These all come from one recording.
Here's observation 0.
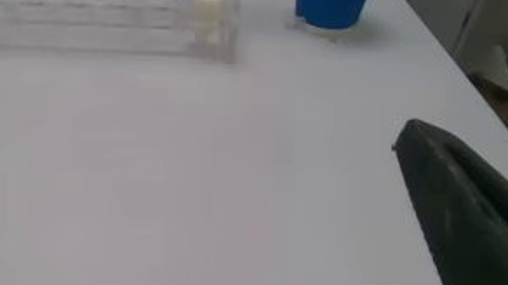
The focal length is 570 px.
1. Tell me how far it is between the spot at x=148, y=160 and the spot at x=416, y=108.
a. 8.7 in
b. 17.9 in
a
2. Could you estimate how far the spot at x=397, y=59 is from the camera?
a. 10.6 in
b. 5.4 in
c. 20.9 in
c
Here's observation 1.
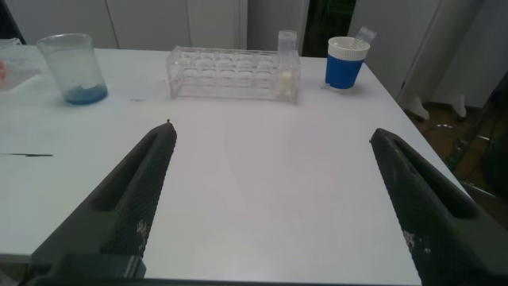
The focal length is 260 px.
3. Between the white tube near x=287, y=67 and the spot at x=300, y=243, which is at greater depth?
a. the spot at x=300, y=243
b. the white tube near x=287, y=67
b
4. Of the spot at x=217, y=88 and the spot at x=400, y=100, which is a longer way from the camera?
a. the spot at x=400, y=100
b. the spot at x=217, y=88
a
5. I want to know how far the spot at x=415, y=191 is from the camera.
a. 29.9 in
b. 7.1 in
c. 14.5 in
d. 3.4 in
d
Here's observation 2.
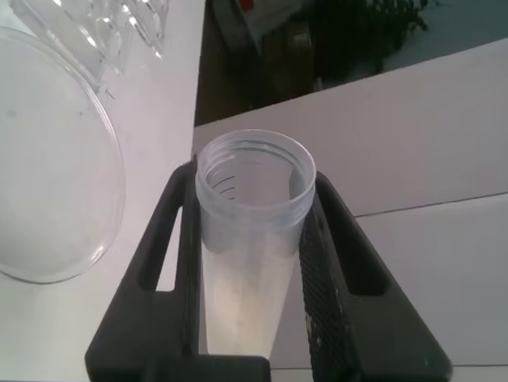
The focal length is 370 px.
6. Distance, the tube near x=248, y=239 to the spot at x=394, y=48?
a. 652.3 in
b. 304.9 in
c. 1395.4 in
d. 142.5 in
d
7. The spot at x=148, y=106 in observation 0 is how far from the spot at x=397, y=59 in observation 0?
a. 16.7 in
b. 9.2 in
b
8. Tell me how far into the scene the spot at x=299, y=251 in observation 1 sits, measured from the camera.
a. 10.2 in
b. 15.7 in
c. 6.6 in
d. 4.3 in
a
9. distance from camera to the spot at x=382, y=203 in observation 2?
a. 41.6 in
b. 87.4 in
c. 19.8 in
a
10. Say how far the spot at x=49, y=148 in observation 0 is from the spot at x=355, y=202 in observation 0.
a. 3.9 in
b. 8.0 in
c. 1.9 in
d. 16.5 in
b
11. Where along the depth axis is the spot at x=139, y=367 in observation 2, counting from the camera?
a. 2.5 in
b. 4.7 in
a
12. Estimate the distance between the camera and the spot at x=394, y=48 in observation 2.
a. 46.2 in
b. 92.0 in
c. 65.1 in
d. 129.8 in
d
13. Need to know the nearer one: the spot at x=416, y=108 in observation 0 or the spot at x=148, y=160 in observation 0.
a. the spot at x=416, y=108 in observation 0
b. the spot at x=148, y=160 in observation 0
b
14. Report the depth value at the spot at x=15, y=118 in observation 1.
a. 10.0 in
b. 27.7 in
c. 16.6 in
c
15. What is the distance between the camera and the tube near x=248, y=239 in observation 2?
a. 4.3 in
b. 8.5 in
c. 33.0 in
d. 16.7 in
a
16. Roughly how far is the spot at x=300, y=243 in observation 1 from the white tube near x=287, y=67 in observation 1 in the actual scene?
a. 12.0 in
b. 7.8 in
a
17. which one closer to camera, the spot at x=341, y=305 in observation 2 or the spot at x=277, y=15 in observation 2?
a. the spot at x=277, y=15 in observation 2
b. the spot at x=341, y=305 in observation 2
b
